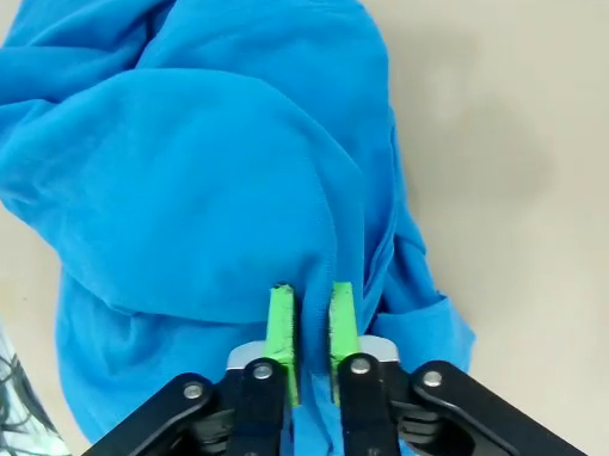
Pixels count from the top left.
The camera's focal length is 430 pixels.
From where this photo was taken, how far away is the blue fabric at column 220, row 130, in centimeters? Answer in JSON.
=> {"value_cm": 14.0}
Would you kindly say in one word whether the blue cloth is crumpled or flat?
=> Crumpled
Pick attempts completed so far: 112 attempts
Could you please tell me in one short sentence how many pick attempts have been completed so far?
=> So far, 112 pick attempts have been completed.
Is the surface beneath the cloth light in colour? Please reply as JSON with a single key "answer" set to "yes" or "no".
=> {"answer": "yes"}
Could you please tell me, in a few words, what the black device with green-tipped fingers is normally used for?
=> Gripping and holding objects
